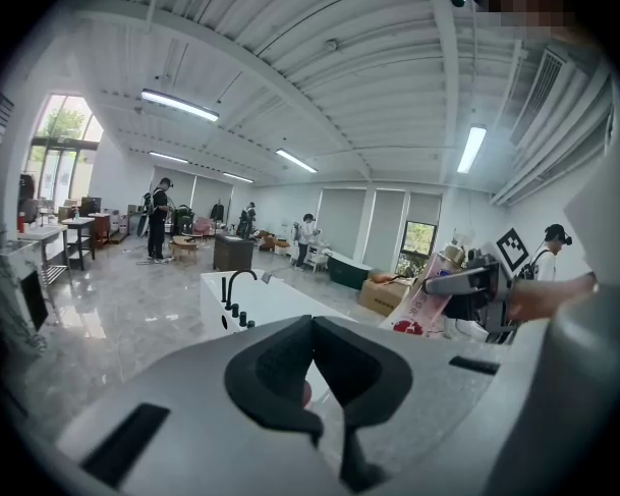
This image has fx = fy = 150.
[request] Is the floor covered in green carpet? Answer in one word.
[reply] No
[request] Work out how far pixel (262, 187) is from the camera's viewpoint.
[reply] 6.41 m
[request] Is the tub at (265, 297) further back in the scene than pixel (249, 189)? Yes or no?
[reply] no
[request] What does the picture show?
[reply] A wide view from a gripper of a bright, white-walled room where several people are standing among furniture and boxes.
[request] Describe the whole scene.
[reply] A fisheye view shows a large, bright room with a white ribbed ceiling, strip lights and a shiny grey tiled floor. Several people stand around the room among tables, boxes and other items, some wearing headgear. Dark gripper jaws are in the foreground, with a white counter and a black faucet just beyond them.
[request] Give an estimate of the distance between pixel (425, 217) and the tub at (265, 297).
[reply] 4.06 m
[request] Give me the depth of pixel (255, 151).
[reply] 3.30 m
